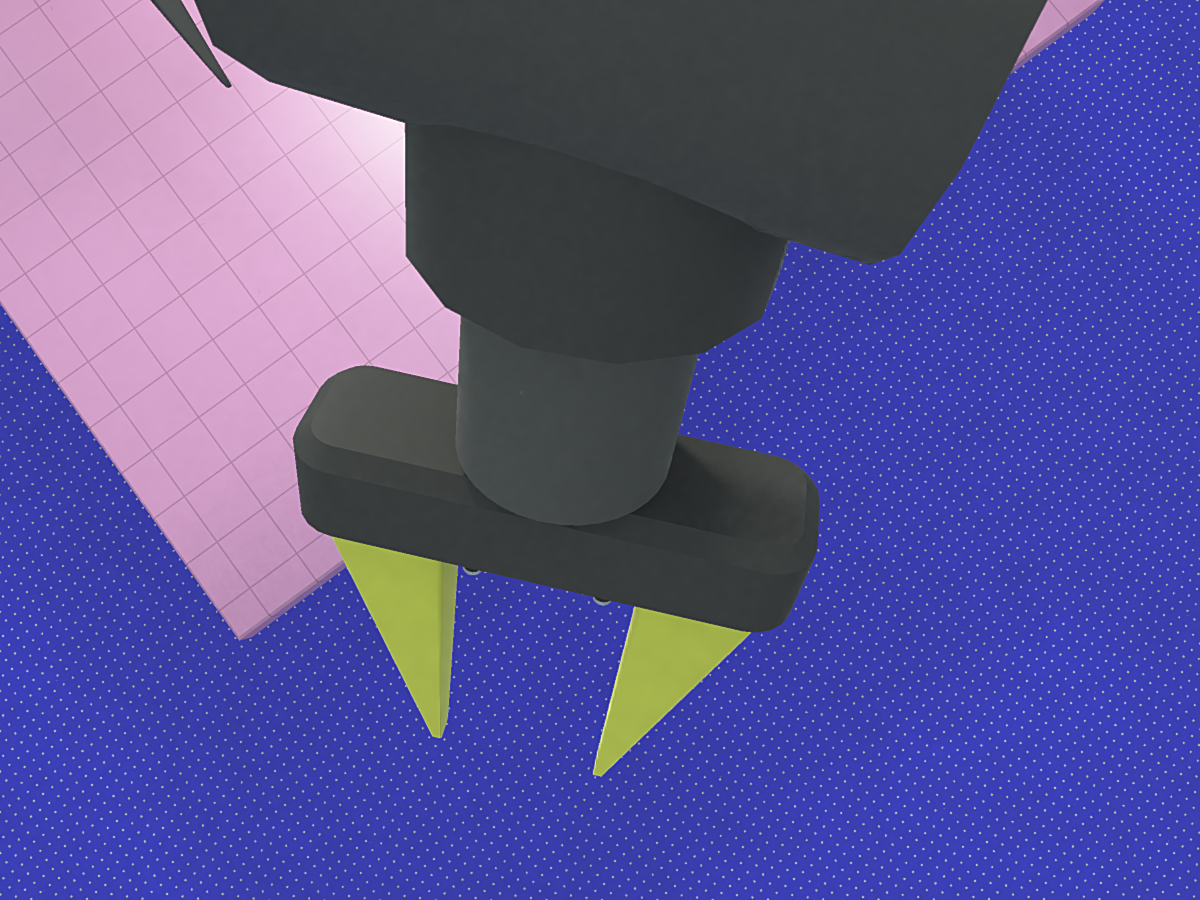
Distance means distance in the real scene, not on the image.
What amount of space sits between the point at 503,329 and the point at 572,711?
1.225 metres

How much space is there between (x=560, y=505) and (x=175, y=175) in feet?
2.054

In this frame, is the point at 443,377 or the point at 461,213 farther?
the point at 443,377

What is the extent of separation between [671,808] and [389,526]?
118.7 centimetres

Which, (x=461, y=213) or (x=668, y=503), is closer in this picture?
(x=461, y=213)

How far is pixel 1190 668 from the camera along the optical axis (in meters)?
1.356

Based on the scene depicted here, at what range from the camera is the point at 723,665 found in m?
1.354

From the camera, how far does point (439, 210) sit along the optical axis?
172 mm

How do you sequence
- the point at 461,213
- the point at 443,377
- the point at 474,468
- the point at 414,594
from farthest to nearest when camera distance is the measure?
1. the point at 443,377
2. the point at 414,594
3. the point at 474,468
4. the point at 461,213

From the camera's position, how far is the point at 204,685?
53.08 inches

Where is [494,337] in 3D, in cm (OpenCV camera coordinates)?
(-2.0, -2.2, 19.8)

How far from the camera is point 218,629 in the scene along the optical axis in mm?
1355

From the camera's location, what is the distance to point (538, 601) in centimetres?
136.0

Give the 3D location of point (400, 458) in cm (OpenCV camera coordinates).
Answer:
(-4.7, 0.2, 23.9)

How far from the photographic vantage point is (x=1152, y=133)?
1424 mm

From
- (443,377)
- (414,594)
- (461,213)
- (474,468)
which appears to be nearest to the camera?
(461,213)

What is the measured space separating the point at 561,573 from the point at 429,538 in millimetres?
33

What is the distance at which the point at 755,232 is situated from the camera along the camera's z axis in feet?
0.559

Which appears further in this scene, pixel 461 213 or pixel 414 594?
pixel 414 594

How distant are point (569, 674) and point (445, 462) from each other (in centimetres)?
115.0

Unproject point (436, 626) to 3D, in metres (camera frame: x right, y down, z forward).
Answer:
(-0.047, 0.051, 0.293)

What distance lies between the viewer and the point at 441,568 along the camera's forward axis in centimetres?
27.3

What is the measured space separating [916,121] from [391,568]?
0.192m
